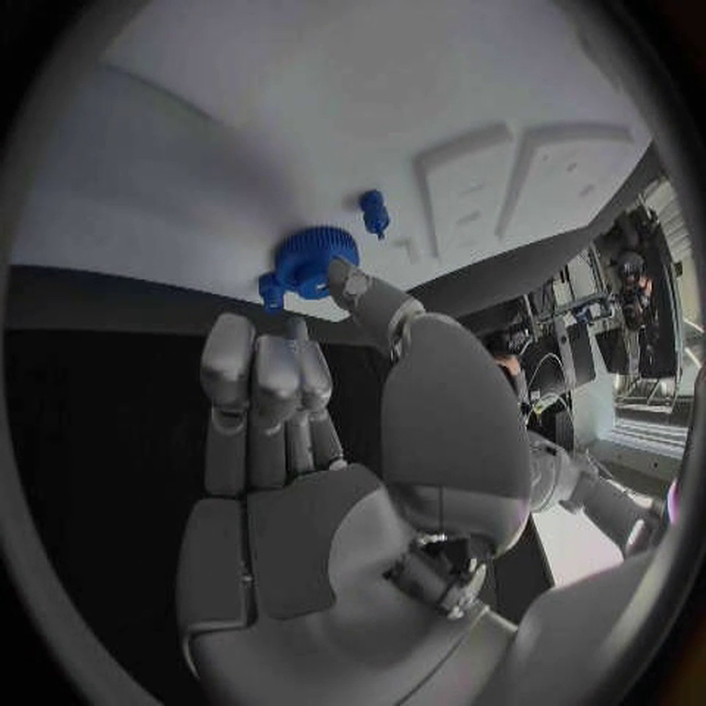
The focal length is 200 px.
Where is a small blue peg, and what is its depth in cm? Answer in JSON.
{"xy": [375, 214], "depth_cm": 9.1}
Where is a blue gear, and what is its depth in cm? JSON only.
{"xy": [306, 261], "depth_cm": 11.8}
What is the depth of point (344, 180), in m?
0.083
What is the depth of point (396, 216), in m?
0.114
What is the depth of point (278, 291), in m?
0.140
